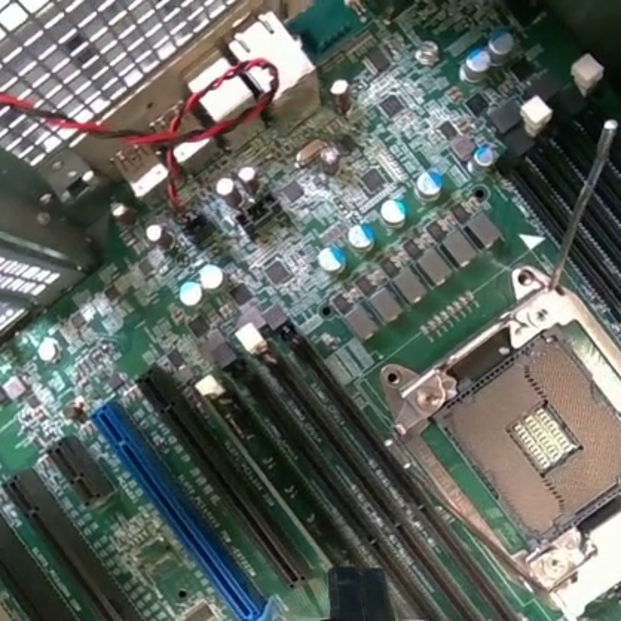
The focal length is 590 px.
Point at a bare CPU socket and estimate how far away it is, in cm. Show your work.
Position in the image: (543, 437)
Edges: (493, 371), (596, 505)
Size in pixels = √((596 - 493)² + (505 - 371)²) = 169 px
True size ≈ 5.7 cm
Depth = focal length · true size / size in pixels = 590 · 5.7 / 169 = 19.9 cm
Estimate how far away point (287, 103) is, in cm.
18.7
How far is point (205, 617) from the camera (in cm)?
20.9
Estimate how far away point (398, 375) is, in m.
0.204
